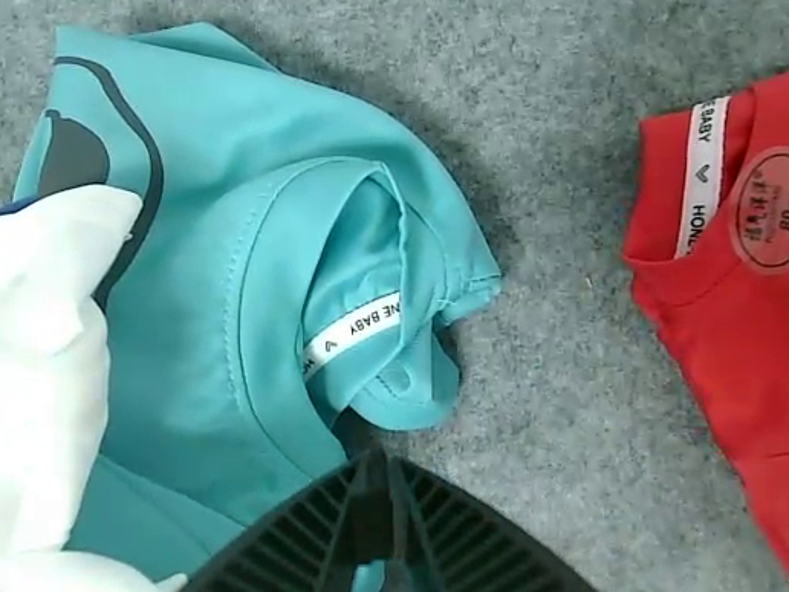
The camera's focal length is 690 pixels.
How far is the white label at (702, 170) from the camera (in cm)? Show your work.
Physical size ≈ 4.5 cm
Edges: (695, 244), (710, 101)
Size in the image = √((710 − 695)² + (244 − 101)²) = 144 px
Depth = focal length × physical size / size in the image = 690 × 4.5 / 144 = 21.6 cm
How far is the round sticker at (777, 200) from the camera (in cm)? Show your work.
Physical size ≈ 3.9 cm
Edges: (768, 273), (784, 147)
Size in the image = √((784 − 768)² + (273 − 147)²) = 127 px
Depth = focal length × physical size / size in the image = 690 × 3.9 / 127 = 21.2 cm
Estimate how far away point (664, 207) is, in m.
0.226
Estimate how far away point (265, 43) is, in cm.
25.8
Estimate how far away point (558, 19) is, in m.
0.238
